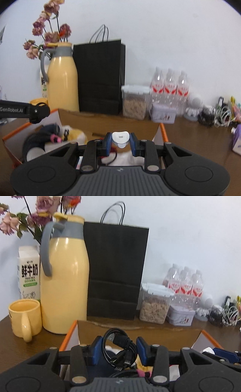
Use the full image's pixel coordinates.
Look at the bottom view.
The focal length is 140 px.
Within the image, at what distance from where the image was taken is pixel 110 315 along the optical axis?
1.594ft

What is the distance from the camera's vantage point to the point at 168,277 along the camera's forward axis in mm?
567

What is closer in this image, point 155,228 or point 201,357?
point 201,357

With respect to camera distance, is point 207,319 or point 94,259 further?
point 207,319

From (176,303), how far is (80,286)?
15.79 inches

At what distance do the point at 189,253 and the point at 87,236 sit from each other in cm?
44.0

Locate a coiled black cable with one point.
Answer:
[122,353]

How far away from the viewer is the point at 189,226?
1.712 feet

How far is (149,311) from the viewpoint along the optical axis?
0.477 meters

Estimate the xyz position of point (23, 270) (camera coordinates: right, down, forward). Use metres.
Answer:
(-0.305, -0.082, 0.353)

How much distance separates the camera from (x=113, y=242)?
434mm

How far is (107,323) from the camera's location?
1.465 feet

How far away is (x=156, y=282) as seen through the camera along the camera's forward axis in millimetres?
589

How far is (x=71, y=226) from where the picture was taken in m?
0.298

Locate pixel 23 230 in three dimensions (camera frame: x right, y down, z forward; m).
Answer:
(-0.318, -0.220, 0.336)

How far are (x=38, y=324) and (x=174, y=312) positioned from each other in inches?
17.99

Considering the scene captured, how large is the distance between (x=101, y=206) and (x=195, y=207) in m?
0.436

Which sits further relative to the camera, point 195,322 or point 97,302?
point 195,322
